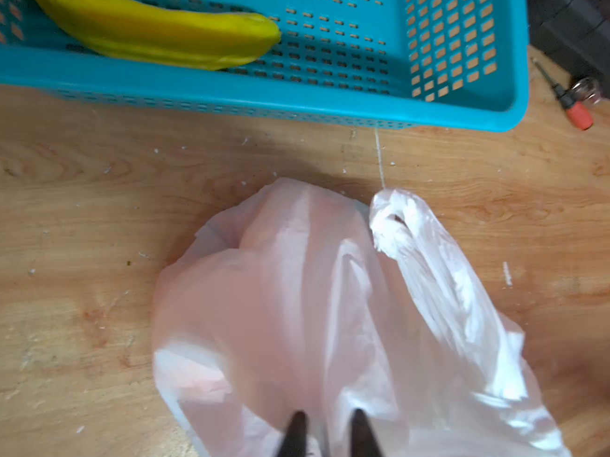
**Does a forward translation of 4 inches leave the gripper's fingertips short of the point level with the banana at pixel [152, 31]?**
Yes

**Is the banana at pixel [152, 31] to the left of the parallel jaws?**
Yes

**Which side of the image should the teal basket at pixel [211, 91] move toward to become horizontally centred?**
Right

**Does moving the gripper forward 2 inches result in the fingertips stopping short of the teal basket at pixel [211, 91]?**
Yes

